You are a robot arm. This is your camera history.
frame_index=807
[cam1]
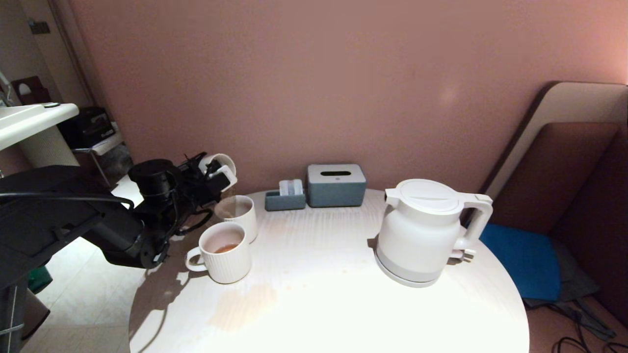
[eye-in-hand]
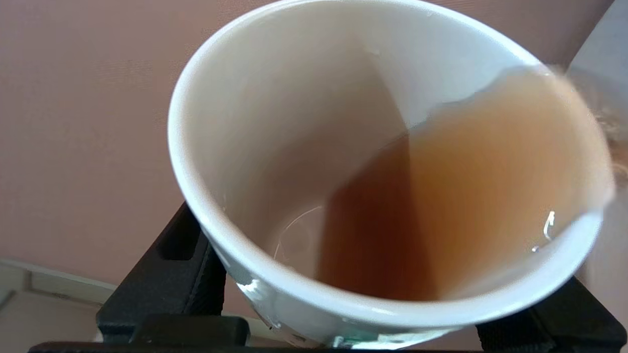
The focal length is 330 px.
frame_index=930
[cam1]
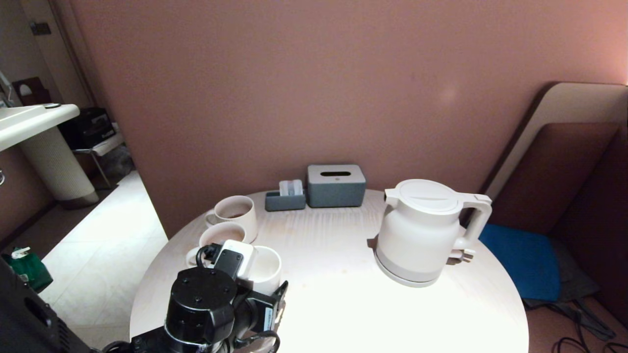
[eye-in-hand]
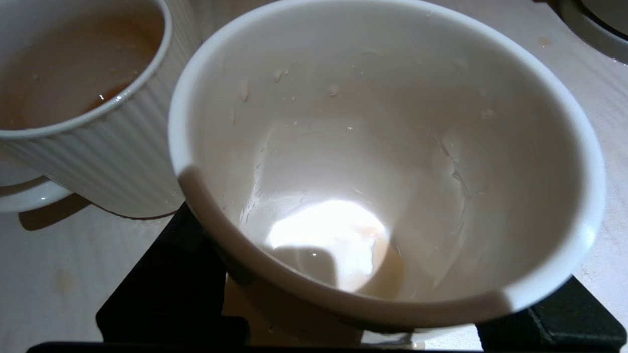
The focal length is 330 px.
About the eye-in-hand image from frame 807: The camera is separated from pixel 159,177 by 29.1 centimetres.
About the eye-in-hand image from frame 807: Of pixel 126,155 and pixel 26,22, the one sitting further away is pixel 126,155.
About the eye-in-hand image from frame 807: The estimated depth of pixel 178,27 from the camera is 23.3 centimetres.
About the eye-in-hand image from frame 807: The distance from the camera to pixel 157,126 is 26.8 centimetres.
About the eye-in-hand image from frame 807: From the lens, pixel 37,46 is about 23.3 centimetres away.
